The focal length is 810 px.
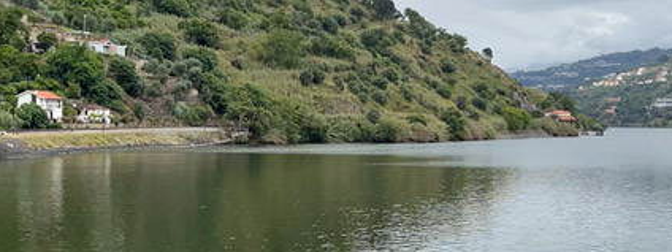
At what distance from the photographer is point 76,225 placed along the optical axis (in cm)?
4120

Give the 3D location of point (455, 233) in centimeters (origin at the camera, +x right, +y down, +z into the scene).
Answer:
(621, 565, 4363)

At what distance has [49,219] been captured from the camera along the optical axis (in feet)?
141

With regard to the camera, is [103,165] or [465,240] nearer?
[465,240]

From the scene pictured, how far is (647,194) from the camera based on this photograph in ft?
214

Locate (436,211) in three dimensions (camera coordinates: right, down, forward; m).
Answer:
(6.24, 5.36, 51.92)

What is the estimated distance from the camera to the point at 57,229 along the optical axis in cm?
4001

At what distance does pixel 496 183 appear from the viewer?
71.1m

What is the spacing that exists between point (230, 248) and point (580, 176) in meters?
51.1

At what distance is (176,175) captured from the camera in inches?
2768

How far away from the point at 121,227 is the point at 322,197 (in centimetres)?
1931

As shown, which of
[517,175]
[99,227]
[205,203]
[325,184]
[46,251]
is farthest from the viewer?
[517,175]

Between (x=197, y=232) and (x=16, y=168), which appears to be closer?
(x=197, y=232)

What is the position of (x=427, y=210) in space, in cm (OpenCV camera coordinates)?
(571, 532, 5246)

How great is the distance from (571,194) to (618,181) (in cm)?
1380

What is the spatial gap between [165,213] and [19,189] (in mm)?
15692

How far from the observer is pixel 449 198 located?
58.6m

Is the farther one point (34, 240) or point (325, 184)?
point (325, 184)

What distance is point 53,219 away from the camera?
42.9 m

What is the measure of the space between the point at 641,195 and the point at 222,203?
3237 centimetres

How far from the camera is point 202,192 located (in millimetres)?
58172

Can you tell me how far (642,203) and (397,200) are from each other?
55.7 ft

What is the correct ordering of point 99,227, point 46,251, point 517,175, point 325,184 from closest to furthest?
point 46,251 → point 99,227 → point 325,184 → point 517,175
